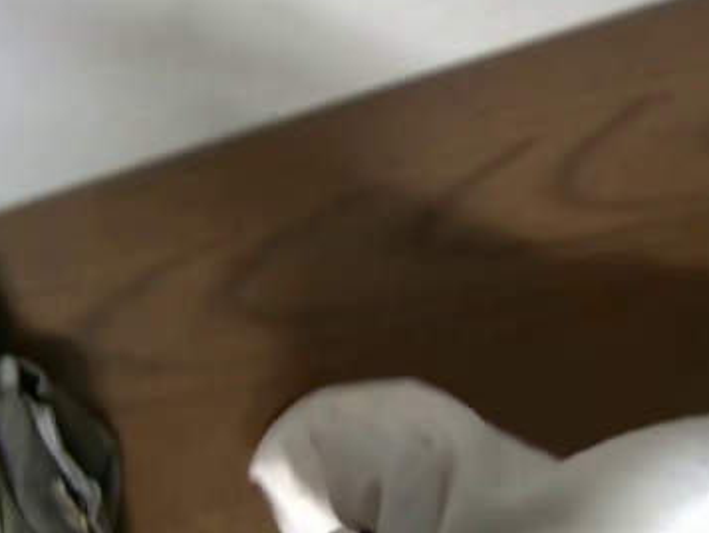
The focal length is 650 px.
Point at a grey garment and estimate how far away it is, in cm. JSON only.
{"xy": [58, 456], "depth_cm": 28.6}
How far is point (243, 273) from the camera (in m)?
0.37
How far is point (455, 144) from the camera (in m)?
0.39
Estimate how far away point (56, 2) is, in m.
0.28
